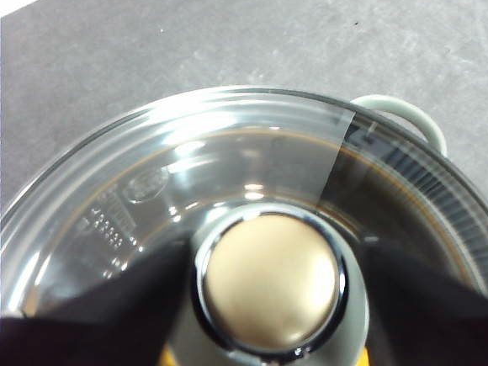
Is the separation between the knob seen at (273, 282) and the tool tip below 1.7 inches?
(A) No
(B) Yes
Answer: (B)
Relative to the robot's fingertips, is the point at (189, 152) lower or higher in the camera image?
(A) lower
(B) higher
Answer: (B)
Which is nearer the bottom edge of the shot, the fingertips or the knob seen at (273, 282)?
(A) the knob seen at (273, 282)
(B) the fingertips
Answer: (A)
